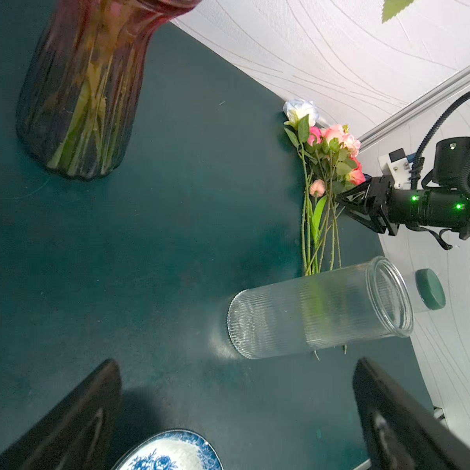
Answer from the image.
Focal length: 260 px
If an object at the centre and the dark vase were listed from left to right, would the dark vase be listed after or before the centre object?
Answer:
Before
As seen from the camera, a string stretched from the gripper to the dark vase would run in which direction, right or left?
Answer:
Left
